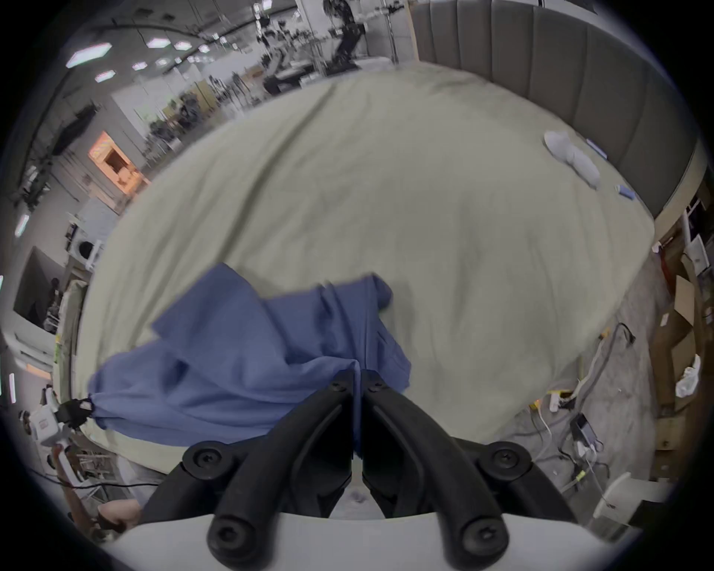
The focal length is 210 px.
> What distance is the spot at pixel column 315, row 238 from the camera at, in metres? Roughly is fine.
0.20 metres
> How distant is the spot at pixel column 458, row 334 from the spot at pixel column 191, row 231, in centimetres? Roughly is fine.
39 centimetres
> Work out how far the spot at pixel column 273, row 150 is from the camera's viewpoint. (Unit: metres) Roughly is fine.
0.33 metres
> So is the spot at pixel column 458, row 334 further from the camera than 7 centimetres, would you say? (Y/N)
Y
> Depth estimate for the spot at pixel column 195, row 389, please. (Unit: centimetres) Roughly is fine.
14 centimetres
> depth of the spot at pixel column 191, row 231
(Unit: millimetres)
274 millimetres
